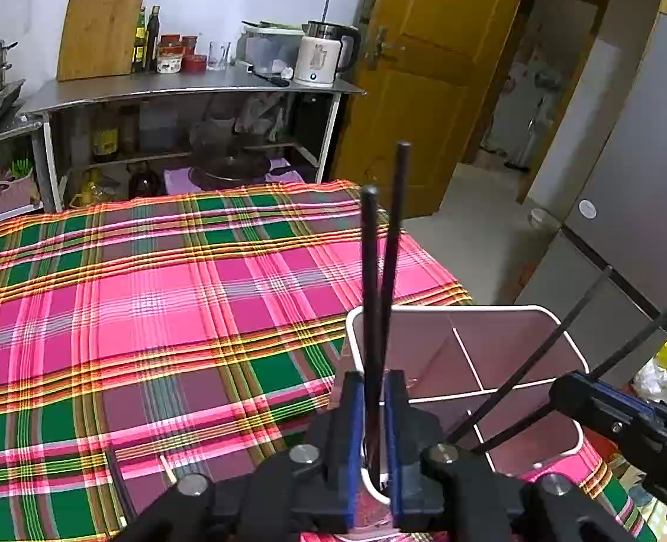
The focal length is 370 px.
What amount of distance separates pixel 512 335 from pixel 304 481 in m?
0.196

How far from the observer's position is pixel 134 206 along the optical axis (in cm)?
45.1

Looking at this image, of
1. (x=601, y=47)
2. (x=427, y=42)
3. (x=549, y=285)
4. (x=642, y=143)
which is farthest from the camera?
(x=601, y=47)

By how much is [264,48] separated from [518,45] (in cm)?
265.7

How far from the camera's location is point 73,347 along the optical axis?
26.6 centimetres

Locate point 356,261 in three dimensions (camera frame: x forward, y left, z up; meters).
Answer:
(0.443, -0.028, 0.011)

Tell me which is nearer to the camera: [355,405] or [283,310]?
[355,405]

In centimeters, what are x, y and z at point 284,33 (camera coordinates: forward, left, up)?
(113.4, 20.2, 87.6)

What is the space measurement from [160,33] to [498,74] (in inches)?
110.70

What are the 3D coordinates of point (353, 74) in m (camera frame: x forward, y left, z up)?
(1.325, -0.064, 0.795)

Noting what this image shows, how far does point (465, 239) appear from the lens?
2015 mm

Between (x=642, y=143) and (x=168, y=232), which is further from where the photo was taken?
(x=642, y=143)

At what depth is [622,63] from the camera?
162.5cm

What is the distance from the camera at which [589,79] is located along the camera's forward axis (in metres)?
1.918

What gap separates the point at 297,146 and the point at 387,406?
1554 millimetres

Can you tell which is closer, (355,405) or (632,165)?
(355,405)

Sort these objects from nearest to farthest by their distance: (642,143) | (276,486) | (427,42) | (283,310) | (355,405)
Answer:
(276,486) → (355,405) → (283,310) → (642,143) → (427,42)

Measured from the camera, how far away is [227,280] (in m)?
0.377

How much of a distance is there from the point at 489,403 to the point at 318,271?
271 mm

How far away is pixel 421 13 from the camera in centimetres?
119.0

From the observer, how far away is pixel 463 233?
2.082 metres

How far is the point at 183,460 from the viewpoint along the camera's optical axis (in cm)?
22.6

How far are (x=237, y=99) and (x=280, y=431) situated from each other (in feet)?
4.702
